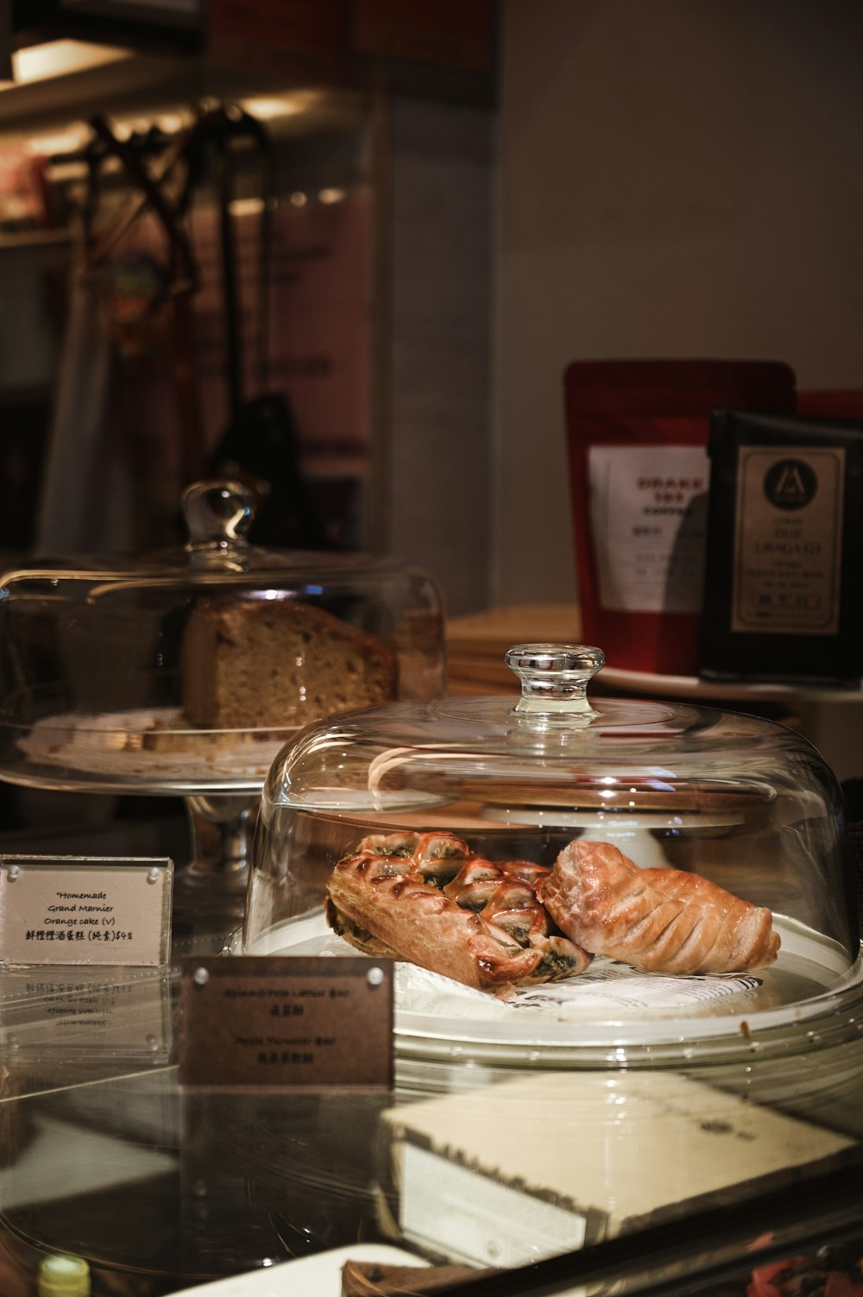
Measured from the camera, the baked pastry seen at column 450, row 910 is 1.06 metres away.
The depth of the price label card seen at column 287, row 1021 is 0.99 metres.
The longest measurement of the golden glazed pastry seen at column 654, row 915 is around 0.11 metres.
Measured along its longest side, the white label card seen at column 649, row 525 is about 0.10 metres.
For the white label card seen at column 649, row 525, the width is 0.07 metres.
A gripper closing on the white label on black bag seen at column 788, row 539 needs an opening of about 0.06 metres.
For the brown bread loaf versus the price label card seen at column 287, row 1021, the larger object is the brown bread loaf.
